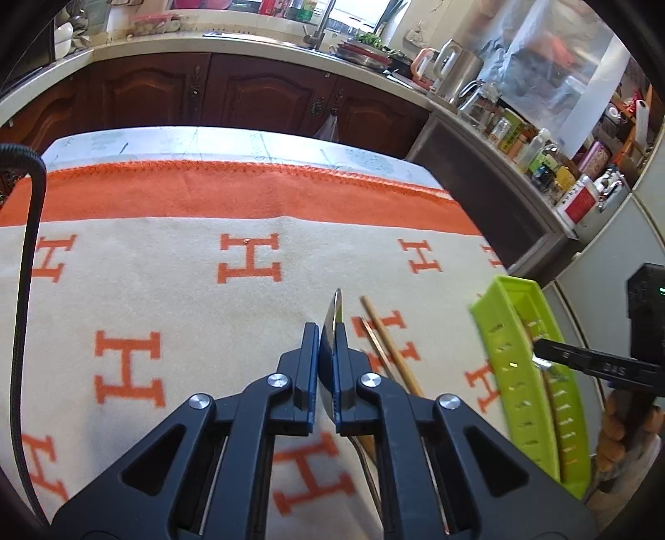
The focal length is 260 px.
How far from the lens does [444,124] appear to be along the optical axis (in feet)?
2.346

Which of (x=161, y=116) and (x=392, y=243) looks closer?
(x=392, y=243)

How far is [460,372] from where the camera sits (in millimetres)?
181

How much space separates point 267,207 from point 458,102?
0.984m

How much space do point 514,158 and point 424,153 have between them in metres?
0.362

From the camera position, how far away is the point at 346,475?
0.107 m

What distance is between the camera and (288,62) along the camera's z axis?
1.758 feet

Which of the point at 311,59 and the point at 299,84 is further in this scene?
the point at 299,84

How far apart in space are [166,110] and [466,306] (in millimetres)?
785

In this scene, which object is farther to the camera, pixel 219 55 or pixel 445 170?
pixel 445 170

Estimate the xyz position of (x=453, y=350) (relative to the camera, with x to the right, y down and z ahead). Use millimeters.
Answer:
(112, 79, 194)

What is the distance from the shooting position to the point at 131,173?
190mm

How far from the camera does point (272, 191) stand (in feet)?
0.788

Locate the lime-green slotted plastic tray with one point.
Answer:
[514, 374]

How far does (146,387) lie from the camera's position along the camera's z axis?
101mm

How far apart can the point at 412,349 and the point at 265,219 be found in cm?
16.0

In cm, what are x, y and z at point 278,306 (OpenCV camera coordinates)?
(-3.1, 3.0, 16.6)

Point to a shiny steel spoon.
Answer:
[331, 332]

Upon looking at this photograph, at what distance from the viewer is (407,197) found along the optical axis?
13.36 inches
